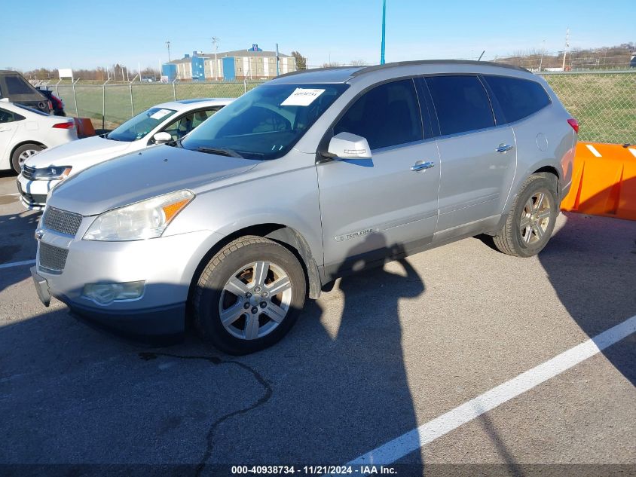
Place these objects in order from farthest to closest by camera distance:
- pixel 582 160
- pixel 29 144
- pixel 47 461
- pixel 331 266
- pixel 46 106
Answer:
pixel 46 106
pixel 29 144
pixel 582 160
pixel 331 266
pixel 47 461

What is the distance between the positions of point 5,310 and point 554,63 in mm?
15154

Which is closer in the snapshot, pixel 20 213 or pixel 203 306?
pixel 203 306

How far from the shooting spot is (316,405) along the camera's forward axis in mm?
3088

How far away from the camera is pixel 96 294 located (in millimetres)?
3228

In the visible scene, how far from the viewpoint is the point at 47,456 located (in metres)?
2.71

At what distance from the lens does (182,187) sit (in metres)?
3.33

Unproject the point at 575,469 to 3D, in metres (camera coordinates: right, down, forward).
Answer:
(1.23, 1.11, 2.55)

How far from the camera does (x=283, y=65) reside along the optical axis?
5290 centimetres

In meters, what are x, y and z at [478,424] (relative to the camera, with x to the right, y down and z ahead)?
(0.87, 1.01, 2.89)

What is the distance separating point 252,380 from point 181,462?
789mm

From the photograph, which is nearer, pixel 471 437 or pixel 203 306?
pixel 471 437

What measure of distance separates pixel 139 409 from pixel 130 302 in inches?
24.5

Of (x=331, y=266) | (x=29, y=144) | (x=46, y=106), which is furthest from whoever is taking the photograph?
(x=46, y=106)

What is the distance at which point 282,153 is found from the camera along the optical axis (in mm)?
3719

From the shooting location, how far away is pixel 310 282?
388 centimetres

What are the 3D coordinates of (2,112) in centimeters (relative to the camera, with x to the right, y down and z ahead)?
(-616, -246, 1036)

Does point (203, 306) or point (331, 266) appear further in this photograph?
point (331, 266)

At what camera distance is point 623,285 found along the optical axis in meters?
4.80

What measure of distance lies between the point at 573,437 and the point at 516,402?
1.20ft

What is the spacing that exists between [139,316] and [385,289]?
2.30m

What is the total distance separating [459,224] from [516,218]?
2.75 ft

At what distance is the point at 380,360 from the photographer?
3561 millimetres
